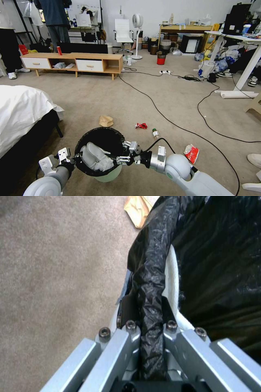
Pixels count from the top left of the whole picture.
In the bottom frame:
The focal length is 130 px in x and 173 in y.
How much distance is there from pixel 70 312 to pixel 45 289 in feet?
0.288

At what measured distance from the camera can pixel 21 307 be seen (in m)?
0.360

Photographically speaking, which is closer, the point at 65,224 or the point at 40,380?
the point at 40,380

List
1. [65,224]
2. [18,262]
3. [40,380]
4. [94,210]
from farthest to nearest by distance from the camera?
[94,210] → [65,224] → [18,262] → [40,380]

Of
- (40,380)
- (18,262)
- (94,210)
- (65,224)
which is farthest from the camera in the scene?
(94,210)

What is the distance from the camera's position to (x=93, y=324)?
0.426 meters

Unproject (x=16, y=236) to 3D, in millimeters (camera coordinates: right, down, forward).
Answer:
(-352, -132, 412)

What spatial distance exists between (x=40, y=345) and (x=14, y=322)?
79 millimetres

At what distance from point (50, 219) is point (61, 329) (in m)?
0.307

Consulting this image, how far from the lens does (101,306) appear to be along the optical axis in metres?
0.455

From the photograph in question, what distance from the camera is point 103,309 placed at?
1.494 ft

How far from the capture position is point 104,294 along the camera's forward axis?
475mm

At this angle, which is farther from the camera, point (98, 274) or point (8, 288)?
point (98, 274)

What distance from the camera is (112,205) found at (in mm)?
640

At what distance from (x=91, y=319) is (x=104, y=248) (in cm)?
22.9

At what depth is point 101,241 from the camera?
54.3 cm

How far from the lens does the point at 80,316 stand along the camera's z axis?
416 millimetres

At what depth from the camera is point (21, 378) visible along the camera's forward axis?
0.316 metres

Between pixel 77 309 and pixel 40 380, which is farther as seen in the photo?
pixel 77 309

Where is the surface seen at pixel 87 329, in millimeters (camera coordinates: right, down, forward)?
(-130, 82, 414)

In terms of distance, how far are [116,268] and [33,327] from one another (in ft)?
0.999

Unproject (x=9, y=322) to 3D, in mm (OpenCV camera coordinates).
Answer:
(-308, 54, 339)

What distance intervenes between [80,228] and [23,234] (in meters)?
0.186
